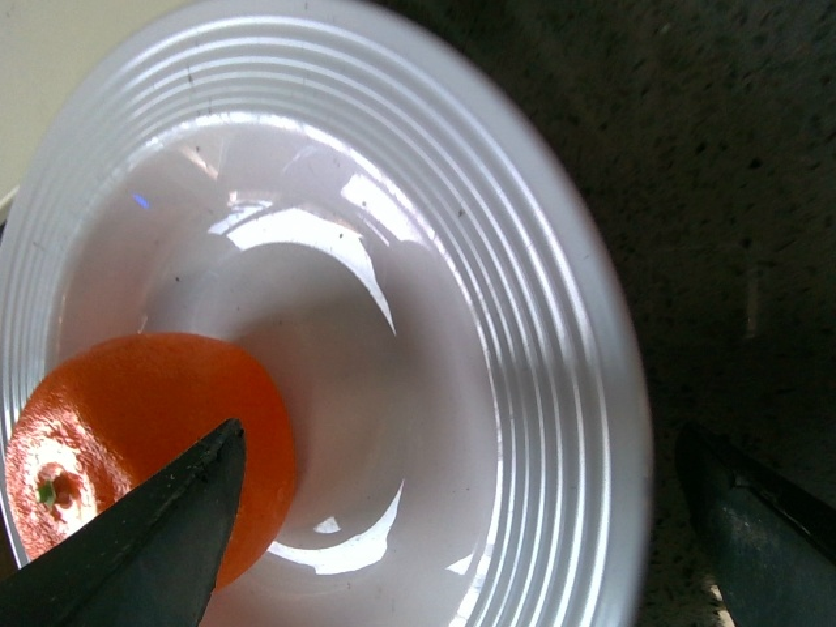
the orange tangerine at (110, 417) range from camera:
117 millimetres.
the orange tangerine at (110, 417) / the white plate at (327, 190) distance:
74 millimetres.
